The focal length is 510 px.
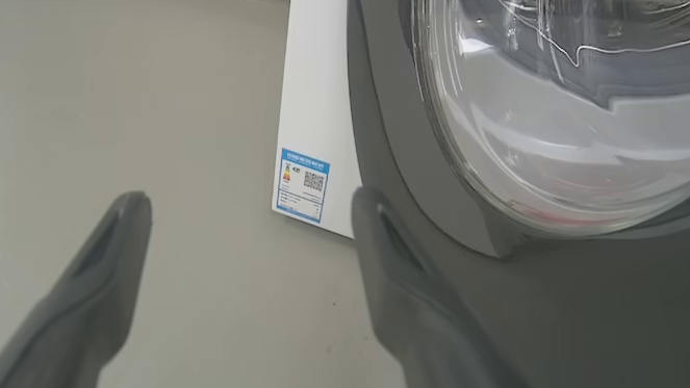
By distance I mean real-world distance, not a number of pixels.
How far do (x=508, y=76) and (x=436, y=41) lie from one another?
0.268ft

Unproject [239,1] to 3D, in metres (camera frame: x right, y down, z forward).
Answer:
(-0.266, -0.498, 1.242)

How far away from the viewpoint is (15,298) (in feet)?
1.893

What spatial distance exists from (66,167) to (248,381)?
44.7 cm

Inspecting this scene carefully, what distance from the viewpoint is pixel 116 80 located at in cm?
93.7

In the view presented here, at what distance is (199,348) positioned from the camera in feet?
1.931

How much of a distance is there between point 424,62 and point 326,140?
181mm

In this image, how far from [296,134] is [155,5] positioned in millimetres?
793

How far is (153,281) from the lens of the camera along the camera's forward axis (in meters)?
0.642

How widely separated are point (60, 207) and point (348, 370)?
45.6cm

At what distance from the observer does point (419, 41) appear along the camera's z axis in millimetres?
499

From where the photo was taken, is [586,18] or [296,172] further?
[296,172]

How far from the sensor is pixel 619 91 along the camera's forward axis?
522mm

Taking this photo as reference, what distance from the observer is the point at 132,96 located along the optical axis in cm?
90.8

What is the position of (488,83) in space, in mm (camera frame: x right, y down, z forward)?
(147, -115, 548)

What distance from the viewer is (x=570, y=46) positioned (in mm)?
522

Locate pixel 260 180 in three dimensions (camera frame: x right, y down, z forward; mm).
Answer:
(-134, -21, 805)

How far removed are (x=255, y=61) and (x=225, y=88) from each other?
0.125 m

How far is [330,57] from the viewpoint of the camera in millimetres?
569
